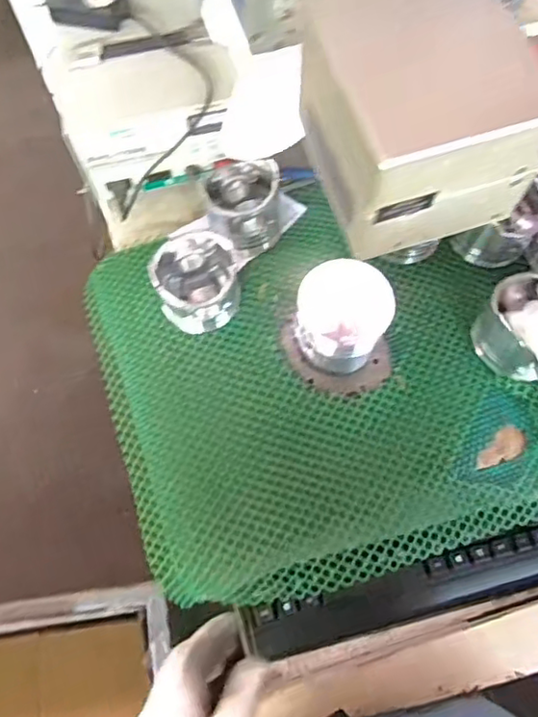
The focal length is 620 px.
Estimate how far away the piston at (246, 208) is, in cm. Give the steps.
Opposite edges: (248, 161), (248, 254)
Real size ≈ 11.2 cm
Size in pixels = 254 - 161 = 93 px
Depth = focal length * real size / size in pixels = 620 * 11.2 / 93 = 74.7 cm
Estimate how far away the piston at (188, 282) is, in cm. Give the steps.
Opposite edges: (194, 231), (194, 335)
Real size ≈ 11.5 cm
Size in pixels = 335 - 231 = 104 px
Depth = focal length * real size / size in pixels = 620 * 11.5 / 104 = 68.6 cm
